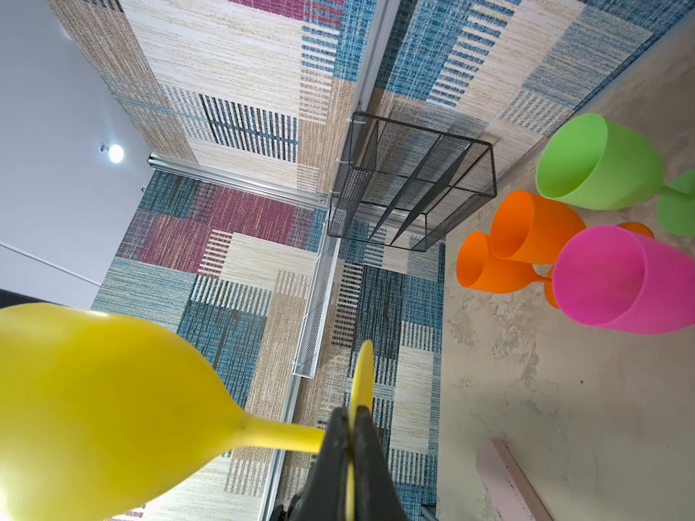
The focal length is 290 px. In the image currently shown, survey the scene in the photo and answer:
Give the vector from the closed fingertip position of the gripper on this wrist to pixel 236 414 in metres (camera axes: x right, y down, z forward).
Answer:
(-0.050, 0.013, 0.033)

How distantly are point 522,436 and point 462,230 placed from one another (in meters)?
0.500

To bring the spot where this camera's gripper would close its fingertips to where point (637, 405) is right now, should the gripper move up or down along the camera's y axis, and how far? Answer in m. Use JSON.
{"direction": "down", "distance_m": 0.111}

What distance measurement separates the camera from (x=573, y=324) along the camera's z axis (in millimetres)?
447

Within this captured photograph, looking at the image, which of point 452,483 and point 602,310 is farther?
point 452,483

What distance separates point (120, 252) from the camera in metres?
0.801

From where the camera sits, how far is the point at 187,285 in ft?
2.670

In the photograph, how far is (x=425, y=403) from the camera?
853 mm

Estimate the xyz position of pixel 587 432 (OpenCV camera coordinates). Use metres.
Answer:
(0.323, 0.216, 0.394)

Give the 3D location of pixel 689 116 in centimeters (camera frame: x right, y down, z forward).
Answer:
(41.4, -16.2, 34.9)

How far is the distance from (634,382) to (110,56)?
989mm

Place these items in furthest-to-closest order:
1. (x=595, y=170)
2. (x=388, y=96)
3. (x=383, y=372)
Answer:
(x=383, y=372) > (x=388, y=96) > (x=595, y=170)

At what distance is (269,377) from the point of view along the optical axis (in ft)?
2.595

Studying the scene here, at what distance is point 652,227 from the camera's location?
1.201 ft

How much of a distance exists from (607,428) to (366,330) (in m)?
0.580

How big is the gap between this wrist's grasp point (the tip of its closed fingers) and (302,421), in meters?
0.778

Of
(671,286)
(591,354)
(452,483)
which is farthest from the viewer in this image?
(452,483)

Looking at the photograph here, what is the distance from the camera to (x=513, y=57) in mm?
485

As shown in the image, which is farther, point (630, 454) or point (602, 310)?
point (630, 454)

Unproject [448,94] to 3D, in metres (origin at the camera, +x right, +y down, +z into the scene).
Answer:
(0.195, -0.301, 0.565)

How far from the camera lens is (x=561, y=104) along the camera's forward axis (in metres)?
0.537

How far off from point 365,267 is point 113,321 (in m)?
0.825

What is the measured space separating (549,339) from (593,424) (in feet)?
0.408

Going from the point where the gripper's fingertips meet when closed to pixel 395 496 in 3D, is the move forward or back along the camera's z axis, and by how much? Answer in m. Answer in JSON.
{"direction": "back", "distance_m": 0.034}

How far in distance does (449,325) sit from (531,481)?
387 millimetres

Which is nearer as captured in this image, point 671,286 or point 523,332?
point 671,286

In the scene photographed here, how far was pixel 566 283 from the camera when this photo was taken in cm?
29.3
